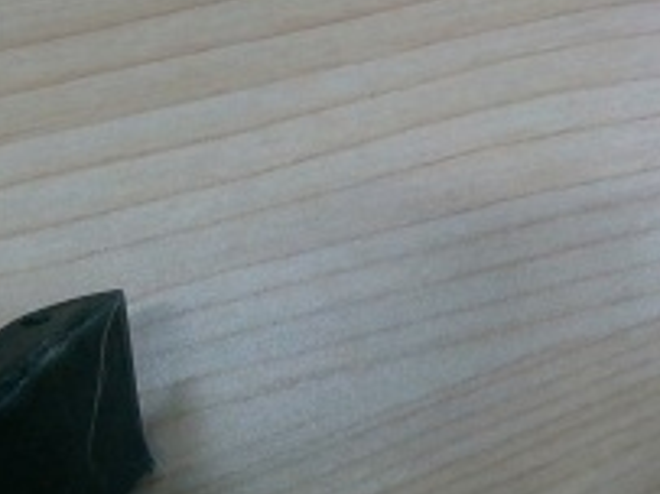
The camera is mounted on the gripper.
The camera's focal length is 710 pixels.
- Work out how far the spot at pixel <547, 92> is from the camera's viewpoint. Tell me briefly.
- That's 118 millimeters.
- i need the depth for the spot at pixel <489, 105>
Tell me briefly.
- 118 millimeters or so.
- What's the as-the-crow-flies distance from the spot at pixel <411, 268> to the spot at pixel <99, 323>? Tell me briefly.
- I get 46 millimeters.
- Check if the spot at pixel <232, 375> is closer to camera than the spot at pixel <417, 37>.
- Yes.
